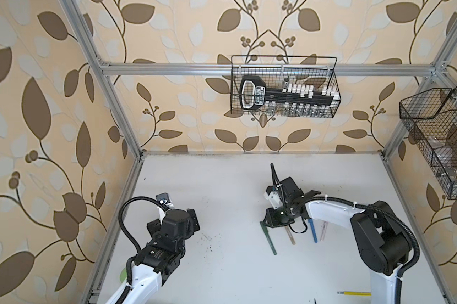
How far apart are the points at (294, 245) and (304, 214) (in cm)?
25.0
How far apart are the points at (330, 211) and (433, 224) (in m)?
0.594
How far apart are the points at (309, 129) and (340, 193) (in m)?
0.314
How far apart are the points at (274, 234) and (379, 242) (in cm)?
46.5
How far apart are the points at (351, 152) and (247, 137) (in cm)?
50.4
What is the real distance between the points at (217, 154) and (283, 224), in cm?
50.0
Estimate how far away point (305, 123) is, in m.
1.132
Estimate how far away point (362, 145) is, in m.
1.230
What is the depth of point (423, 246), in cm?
98.0
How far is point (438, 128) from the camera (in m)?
0.885
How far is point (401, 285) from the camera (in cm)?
56.6
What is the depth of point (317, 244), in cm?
93.9
